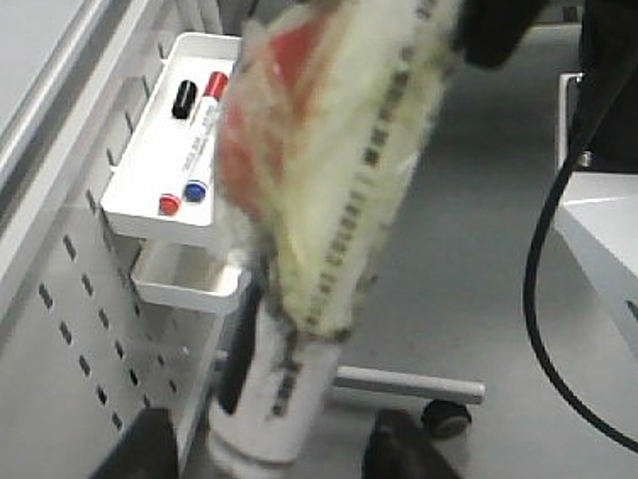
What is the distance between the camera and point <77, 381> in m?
0.571
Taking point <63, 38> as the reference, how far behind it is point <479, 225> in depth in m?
0.936
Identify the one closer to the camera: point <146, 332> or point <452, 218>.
point <146, 332>
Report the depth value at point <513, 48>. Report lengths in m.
0.100
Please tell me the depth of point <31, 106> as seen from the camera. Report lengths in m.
0.462
